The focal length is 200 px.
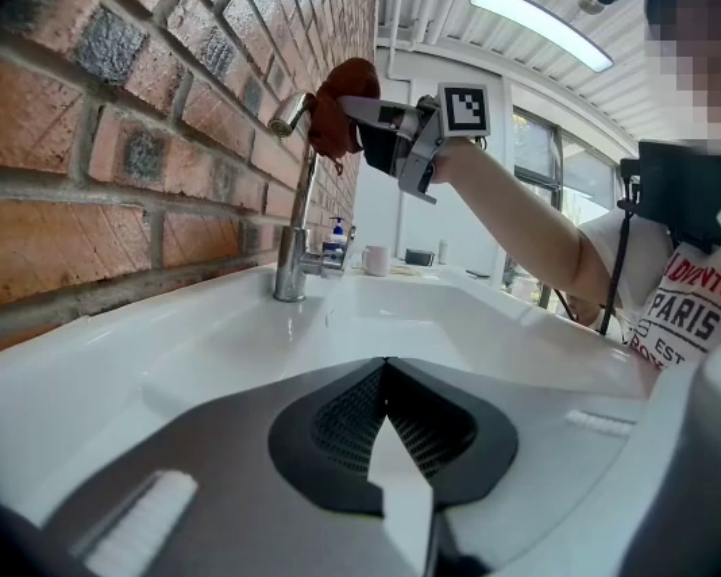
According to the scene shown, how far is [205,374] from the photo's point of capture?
13.1cm

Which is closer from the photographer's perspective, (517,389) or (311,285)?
(517,389)

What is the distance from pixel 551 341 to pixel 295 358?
0.348m

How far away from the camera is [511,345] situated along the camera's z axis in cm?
31.3

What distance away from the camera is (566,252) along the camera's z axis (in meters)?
0.164

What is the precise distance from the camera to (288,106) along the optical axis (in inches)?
5.59

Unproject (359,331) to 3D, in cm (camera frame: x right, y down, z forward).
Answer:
(-0.2, 10.2, 47.9)

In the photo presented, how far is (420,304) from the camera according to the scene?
1.846 ft

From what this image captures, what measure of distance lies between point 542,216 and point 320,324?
0.982 ft

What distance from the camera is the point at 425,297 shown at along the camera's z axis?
0.563 meters

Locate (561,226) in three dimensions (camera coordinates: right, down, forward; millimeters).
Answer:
(230, -66, 163)

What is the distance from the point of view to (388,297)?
562 mm

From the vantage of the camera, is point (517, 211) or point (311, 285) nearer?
point (517, 211)

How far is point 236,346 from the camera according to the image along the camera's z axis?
0.171 meters

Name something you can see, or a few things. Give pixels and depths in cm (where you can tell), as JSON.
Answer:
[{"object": "cup", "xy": [373, 258], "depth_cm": 60.2}, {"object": "faucet", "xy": [297, 226]}]

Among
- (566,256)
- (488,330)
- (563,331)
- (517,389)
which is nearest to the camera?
(517,389)

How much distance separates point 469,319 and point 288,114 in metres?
0.518

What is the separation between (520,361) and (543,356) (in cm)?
5.2
